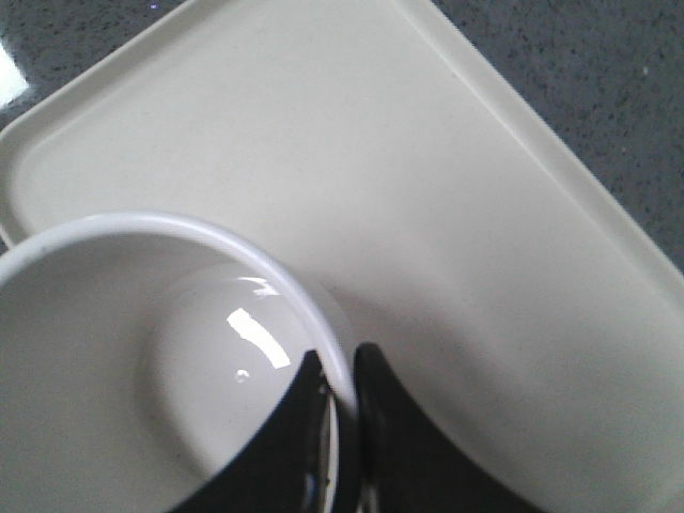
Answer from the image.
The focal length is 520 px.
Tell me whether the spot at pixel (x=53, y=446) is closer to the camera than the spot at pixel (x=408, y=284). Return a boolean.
True

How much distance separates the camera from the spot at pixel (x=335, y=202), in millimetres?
241 mm.

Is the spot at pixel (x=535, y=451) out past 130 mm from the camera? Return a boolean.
True

